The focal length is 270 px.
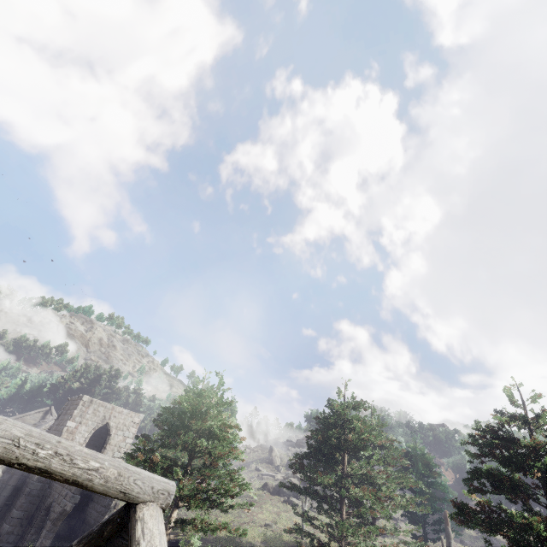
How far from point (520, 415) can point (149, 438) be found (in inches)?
829

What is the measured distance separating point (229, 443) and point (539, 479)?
11.4 meters

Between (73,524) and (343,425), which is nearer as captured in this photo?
(343,425)

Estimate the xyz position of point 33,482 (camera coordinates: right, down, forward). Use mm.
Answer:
(-17983, 15675, 20516)

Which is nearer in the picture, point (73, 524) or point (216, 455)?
point (216, 455)

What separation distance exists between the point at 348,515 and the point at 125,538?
1942 cm

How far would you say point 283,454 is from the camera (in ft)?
255

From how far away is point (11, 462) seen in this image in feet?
11.6

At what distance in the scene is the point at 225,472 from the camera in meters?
12.5

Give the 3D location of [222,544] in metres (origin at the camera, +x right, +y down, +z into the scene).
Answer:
(-3.98, 21.16, 21.39)

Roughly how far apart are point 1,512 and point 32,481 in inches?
133

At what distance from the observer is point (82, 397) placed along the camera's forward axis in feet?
79.6

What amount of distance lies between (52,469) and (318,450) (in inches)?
664

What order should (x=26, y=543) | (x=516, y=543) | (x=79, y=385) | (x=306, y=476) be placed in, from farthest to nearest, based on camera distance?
(x=79, y=385), (x=26, y=543), (x=306, y=476), (x=516, y=543)

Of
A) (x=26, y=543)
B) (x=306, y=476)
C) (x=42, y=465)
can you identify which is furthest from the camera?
(x=26, y=543)

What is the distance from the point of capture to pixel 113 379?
56.2m

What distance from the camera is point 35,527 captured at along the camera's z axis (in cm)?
1859

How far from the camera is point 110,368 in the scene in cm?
5697

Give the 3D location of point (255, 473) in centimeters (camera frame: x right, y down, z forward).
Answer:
(-414, 4501, 6169)

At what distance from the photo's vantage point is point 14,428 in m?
3.62

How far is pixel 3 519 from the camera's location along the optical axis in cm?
2009

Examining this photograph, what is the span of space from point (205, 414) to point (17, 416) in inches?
1682

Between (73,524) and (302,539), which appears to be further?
(302,539)
